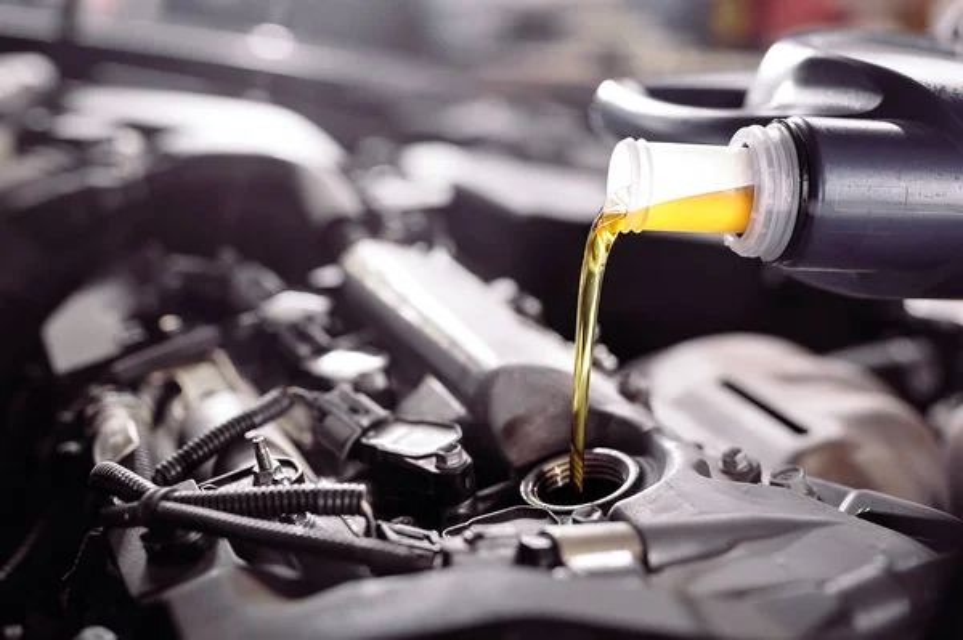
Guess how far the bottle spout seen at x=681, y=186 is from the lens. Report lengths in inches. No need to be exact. Close to 21 inches.
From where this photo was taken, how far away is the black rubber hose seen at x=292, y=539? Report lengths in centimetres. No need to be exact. About 50 centimetres from the camera.
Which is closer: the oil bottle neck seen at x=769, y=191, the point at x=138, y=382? I'd say the oil bottle neck seen at x=769, y=191.
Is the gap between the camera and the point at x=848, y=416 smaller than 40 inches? yep
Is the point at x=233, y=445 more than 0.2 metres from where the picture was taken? yep
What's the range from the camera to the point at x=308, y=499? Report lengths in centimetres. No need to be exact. The camera is 51 centimetres from the point at x=308, y=499.
